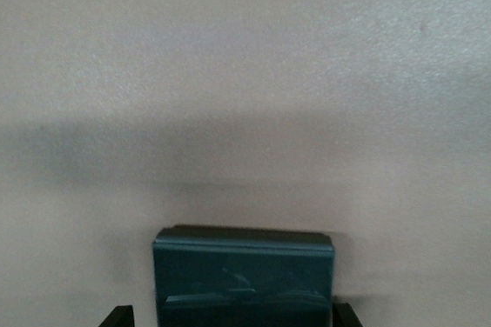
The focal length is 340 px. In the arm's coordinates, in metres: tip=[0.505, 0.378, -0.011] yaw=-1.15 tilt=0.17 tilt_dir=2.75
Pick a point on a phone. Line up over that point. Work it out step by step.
Phone: at (244, 312)
Where the gripper would land: (234, 310)
Gap right in the picture ≈ 0.011 m
Gap up in the picture ≈ 0.019 m
Picture right, in the arm's axes = (cos(yaw), sin(yaw)) = (cos(-1.15), sin(-1.15)) = (0.408, -0.913)
Picture up, in the arm's axes = (-sin(yaw), cos(yaw)) = (0.913, 0.408)
Move = gap right * picture right + gap up * picture up = 0.011 * (0.408, -0.913) + 0.019 * (0.913, 0.408) = (0.022, -0.002) m
New position = tip + move = (0.505, 0.378) + (0.022, -0.002) = (0.527, 0.376) m
Distance to move = sqrt(0.022^2 + (-0.002)^2) = 0.022 m
Already lined up (within 0.02 m)? 0.022 >= 0.02, so no
